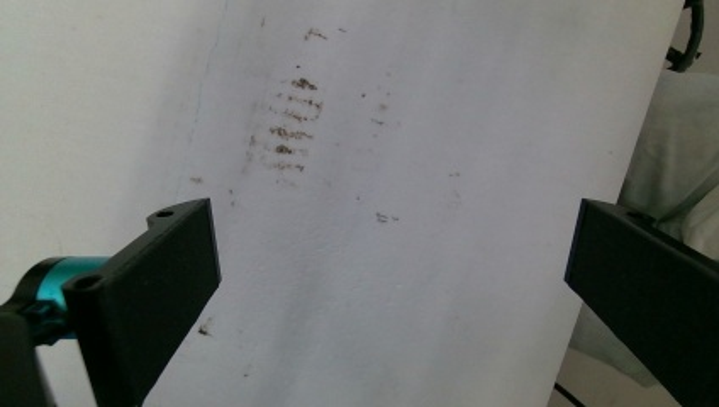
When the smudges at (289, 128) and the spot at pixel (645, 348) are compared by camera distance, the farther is the smudges at (289, 128).
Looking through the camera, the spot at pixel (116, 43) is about twenty-three centimetres away.
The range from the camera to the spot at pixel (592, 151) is twenty-six centimetres.
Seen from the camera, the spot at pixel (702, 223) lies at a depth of thirty-nine centimetres.
